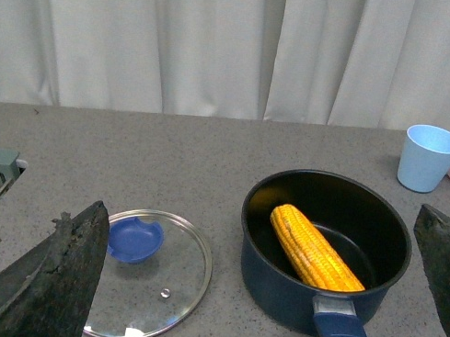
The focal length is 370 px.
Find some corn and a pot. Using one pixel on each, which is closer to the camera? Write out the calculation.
Corn: pixel (316, 261), depth ≈ 36.3 cm
Pot: pixel (357, 220), depth ≈ 43.5 cm
Comparison: 36.3 < 43.5
Closer to the camera: corn
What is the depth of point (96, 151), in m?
0.59
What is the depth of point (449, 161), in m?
0.52
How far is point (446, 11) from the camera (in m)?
0.59
